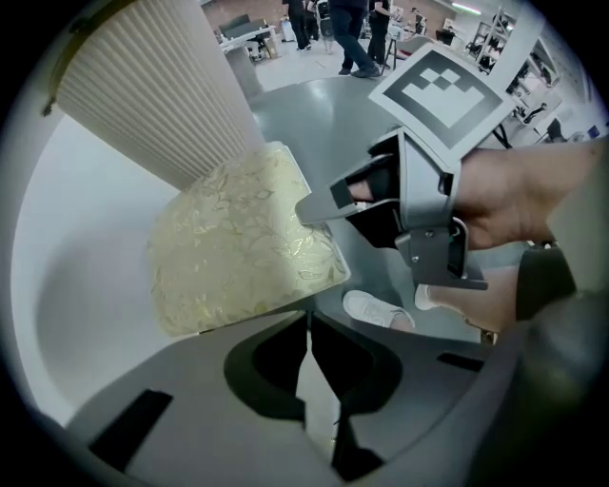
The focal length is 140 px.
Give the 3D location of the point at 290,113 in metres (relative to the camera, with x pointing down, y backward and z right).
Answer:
(-0.945, -0.845, -0.111)

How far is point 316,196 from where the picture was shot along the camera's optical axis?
0.417 feet

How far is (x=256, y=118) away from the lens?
903 mm

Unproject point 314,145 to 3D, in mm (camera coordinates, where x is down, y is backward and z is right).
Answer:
(-560, -735, 50)

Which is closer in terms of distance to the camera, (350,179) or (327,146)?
(350,179)

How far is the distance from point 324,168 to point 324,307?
0.672 m

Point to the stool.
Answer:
(238,246)

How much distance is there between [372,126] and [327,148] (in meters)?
0.354

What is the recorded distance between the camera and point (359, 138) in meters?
0.699

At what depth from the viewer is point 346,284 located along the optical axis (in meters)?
0.599

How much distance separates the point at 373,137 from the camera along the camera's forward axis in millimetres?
684

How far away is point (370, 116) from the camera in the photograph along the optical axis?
28.71 inches

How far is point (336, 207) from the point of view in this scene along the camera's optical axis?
0.117m

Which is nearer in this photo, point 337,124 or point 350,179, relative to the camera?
point 350,179

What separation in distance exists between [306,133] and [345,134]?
239 millimetres

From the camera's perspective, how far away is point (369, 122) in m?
0.718

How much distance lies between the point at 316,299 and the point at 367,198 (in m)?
0.581
